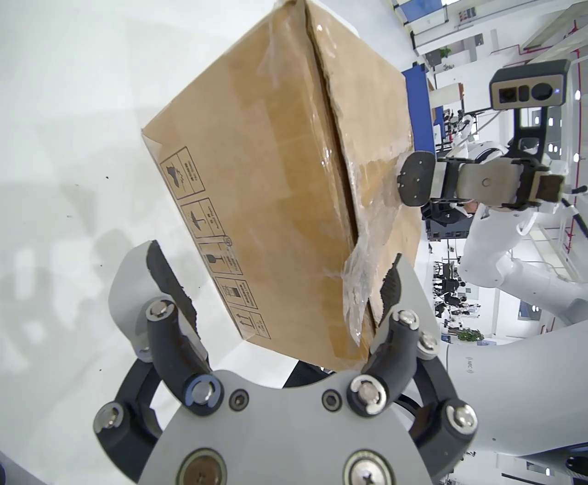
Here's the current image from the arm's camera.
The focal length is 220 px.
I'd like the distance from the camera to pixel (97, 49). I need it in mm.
In this image, the depth of pixel (97, 49) is roughly 153 millimetres.
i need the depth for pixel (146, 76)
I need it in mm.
From the viewpoint of this photo, pixel (146, 76) is 184 millimetres away.
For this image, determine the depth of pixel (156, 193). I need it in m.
In camera coordinates, pixel (156, 193) has a depth of 0.19 metres.
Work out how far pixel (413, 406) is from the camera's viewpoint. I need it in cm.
Pixel (413, 406) sits 45 centimetres from the camera.
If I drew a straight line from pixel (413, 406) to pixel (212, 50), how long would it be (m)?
In the real scene, pixel (413, 406) and pixel (212, 50) are separated by 0.70 metres, point to point.
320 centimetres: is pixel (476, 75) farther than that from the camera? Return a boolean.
True
